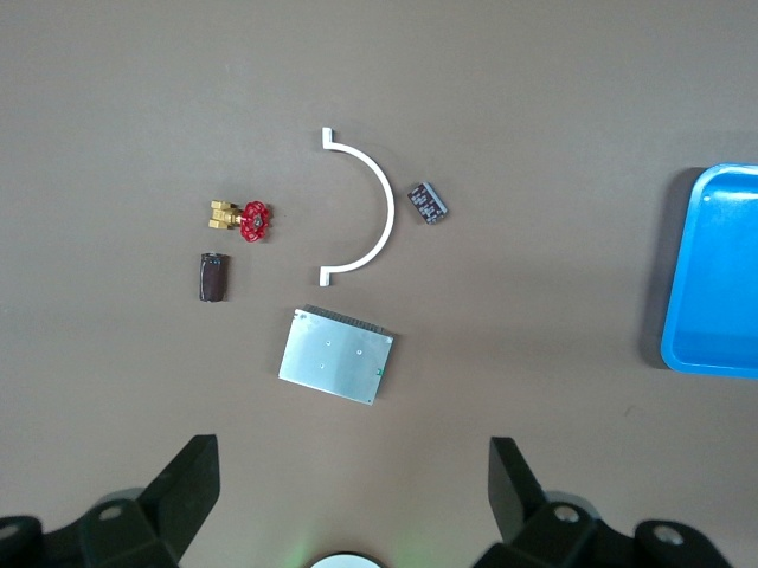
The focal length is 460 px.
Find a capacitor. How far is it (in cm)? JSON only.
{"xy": [214, 265], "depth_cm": 59.5}
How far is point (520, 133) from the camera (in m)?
0.57
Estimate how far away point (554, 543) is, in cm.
9.5
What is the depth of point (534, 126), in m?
0.57
